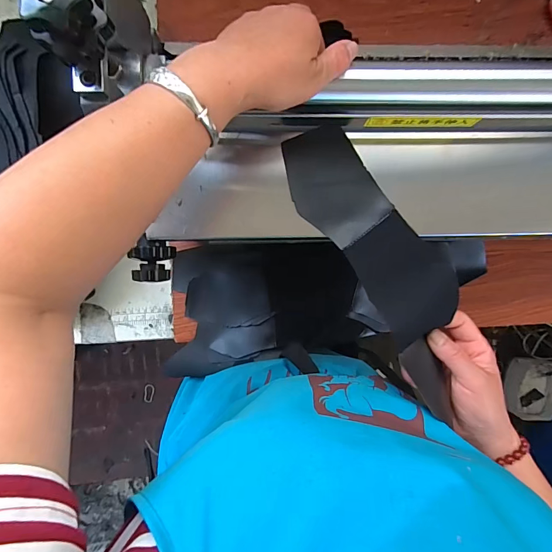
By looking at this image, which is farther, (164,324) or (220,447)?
(164,324)

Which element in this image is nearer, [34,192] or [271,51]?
[34,192]

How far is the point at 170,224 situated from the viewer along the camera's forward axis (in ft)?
1.182

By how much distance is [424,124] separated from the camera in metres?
0.331

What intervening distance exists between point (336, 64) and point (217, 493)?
29.8 centimetres

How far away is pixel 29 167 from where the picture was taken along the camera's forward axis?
198 millimetres

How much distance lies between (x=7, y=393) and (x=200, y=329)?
37.4 cm

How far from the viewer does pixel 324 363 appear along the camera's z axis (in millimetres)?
456

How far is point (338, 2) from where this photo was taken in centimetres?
54.1

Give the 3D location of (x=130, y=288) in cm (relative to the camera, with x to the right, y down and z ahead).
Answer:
(-21.1, 1.9, 55.2)

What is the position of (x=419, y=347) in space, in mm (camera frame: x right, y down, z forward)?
(128, 64, 327)

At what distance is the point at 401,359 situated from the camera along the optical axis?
0.309m

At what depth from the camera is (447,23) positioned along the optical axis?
1.798 ft

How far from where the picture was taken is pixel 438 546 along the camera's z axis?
0.143m

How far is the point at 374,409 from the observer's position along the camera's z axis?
0.288 m

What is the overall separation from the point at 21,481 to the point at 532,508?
0.257 m

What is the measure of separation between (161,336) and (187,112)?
389 millimetres

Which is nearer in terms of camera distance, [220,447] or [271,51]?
[220,447]

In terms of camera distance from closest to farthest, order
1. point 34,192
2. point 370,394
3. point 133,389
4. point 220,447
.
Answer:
point 34,192 < point 220,447 < point 370,394 < point 133,389

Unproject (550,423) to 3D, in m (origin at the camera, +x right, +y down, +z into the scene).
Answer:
(0.907, 0.487, 1.190)

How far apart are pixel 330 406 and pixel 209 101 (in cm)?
22.1

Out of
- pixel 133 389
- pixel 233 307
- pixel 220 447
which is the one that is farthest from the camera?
pixel 133 389
